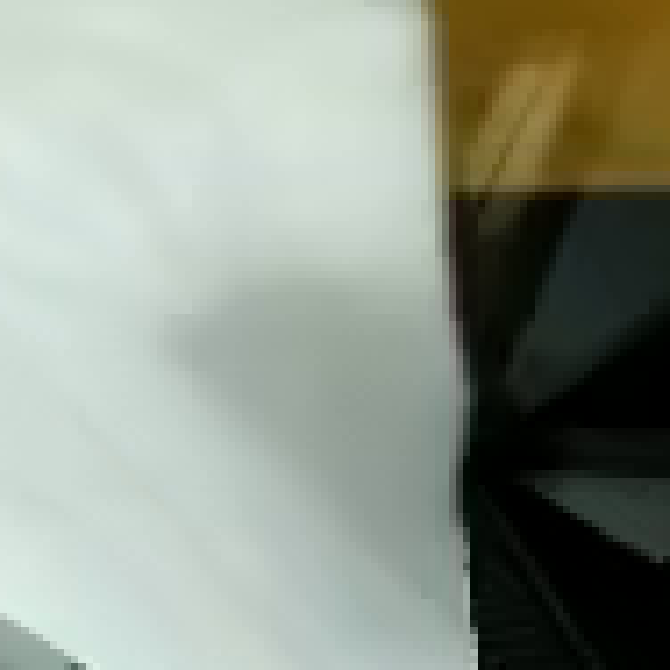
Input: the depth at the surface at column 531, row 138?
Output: ~6.2 inches
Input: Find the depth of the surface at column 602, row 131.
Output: ~6.0 inches
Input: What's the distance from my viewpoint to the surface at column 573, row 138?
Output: ~6.1 inches
